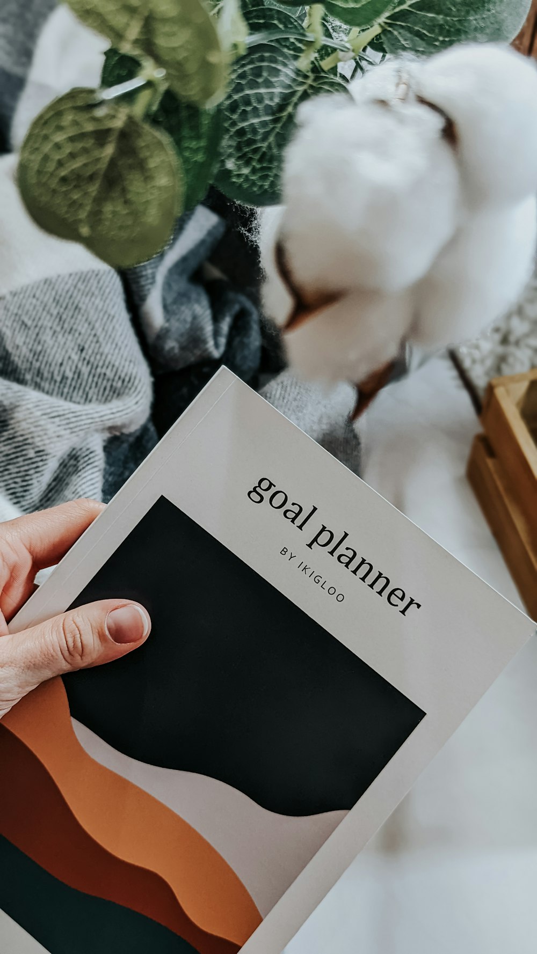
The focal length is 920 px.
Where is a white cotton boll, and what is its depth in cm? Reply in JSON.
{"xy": [367, 195], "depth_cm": 28.2}
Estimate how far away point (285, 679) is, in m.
0.33
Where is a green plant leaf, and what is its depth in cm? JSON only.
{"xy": [100, 178], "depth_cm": 32.7}
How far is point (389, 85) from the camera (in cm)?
29.5
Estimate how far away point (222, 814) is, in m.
0.33
